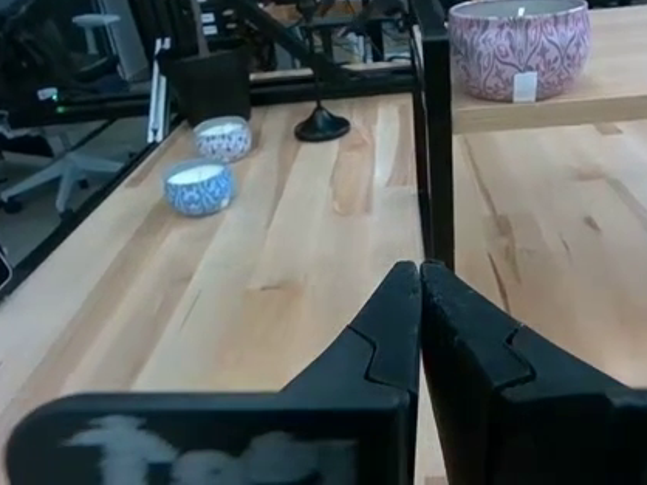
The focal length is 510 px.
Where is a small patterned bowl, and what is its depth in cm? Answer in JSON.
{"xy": [198, 180], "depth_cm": 45.0}
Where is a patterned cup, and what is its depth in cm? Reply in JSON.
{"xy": [517, 34], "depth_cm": 19.9}
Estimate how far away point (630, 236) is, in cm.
37.2
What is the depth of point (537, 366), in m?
0.064
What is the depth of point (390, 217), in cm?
42.8
